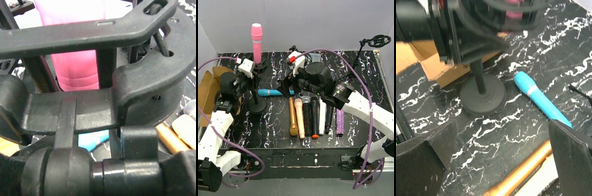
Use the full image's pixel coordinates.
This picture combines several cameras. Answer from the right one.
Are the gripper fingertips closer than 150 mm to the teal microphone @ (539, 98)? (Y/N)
N
